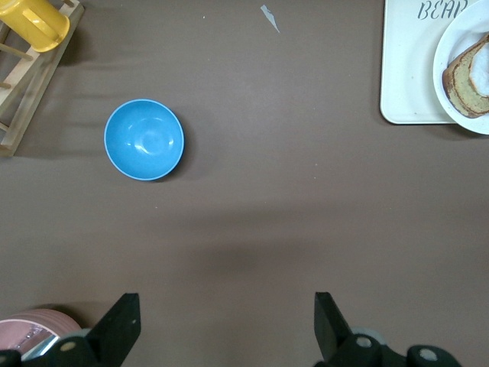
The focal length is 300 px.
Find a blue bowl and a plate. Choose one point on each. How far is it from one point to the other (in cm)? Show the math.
Blue bowl: at (143, 137), depth ≈ 53.4 cm
Plate: at (467, 28), depth ≈ 51.6 cm
Gap across the image ≈ 60.5 cm
Depth gap = 53.4 - 51.6 = 1.8 cm
Distance = √(gap across the image² + depth gap²) = √(60.5² + 1.8²) = 60.5 cm
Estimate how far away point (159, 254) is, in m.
0.573
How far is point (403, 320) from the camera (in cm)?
58.1
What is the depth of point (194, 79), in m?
0.532
